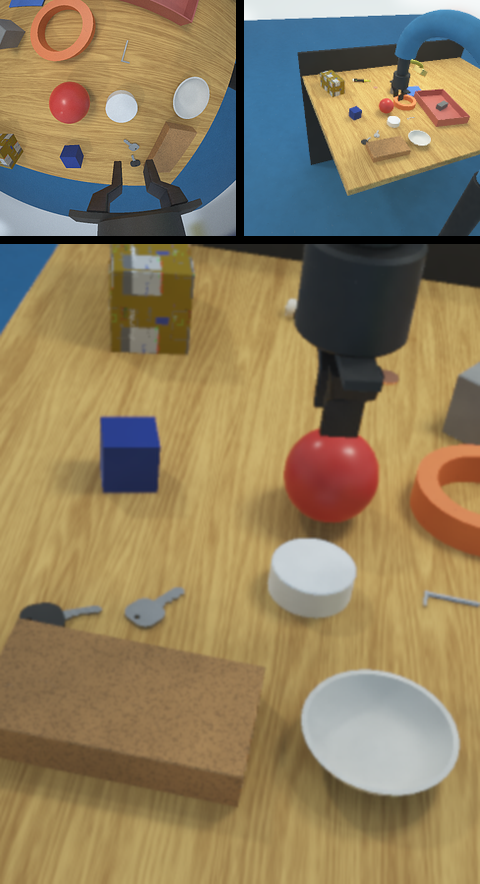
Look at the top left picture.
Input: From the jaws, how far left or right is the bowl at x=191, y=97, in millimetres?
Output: Right 134 mm.
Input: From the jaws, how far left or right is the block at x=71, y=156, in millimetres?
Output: Left 110 mm.
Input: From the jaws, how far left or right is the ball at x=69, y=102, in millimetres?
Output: Left 77 mm.
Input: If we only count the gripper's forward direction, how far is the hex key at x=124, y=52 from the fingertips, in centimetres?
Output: ~13.2 cm.
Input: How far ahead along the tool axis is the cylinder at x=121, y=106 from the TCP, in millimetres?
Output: ~112 mm.
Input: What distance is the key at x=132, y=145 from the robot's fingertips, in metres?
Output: ~0.162 m.
